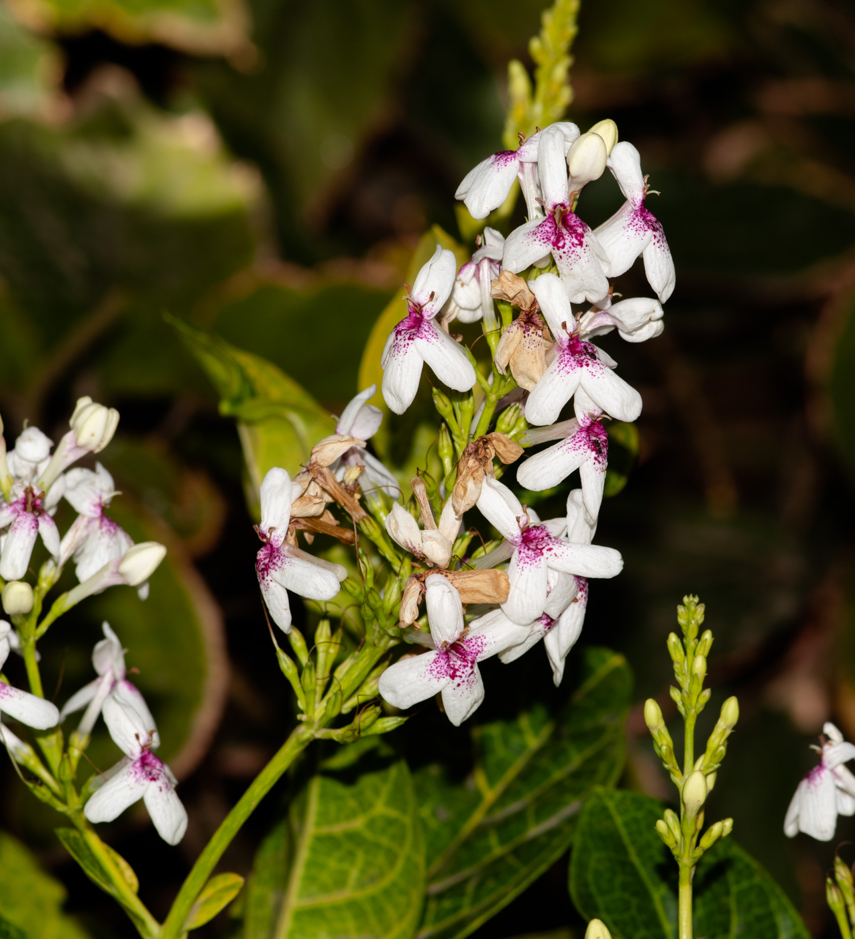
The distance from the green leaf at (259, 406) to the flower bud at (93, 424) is 45 mm.
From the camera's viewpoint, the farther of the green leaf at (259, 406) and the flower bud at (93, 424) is the green leaf.
